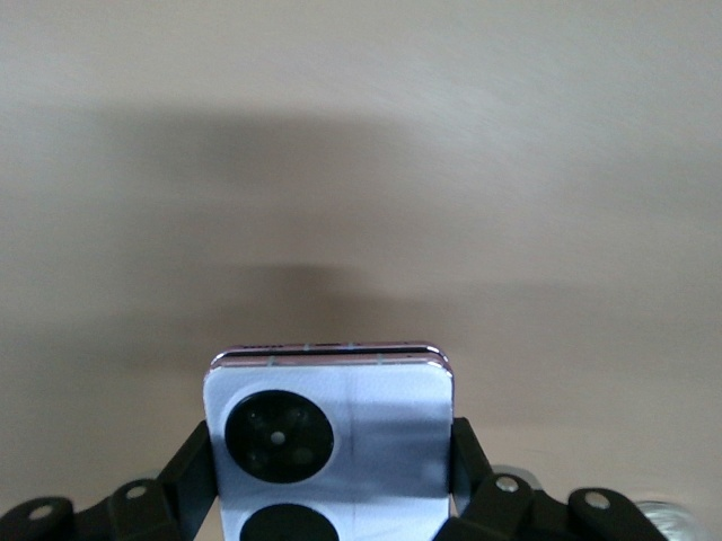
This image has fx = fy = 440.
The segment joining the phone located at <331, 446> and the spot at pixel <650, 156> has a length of 8.3 inches.
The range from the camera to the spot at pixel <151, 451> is 10.7 inches.
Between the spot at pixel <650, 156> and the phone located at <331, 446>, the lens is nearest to the phone located at <331, 446>.
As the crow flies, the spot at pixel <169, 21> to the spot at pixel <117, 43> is 1.1 inches.
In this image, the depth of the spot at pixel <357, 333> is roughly 9.7 inches.
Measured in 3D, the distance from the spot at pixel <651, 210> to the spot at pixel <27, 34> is 12.6 inches.
